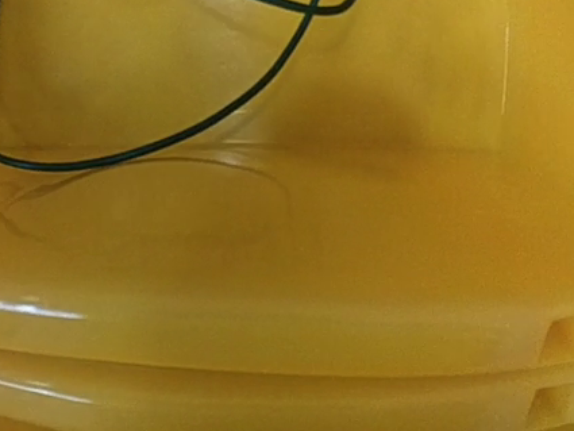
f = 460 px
foreground pick, the point at (255, 324) vs the point at (35, 4): point at (255, 324)
estimated depth of the point at (416, 120) (inches): 4
the point at (547, 3) range from camera (inches): 3
